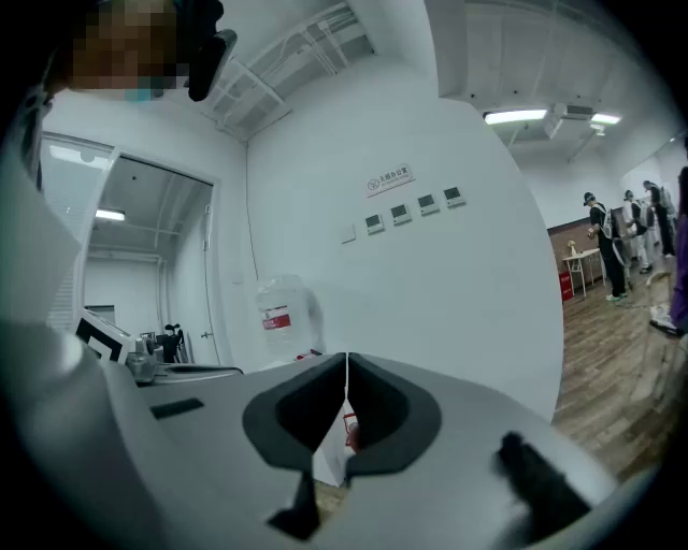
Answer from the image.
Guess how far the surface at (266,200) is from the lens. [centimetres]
117.7
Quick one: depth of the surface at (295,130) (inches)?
43.3
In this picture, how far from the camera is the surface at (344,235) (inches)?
34.0
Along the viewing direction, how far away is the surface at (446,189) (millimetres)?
642
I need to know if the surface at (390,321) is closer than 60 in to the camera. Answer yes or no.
yes
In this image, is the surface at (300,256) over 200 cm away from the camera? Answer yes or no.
no
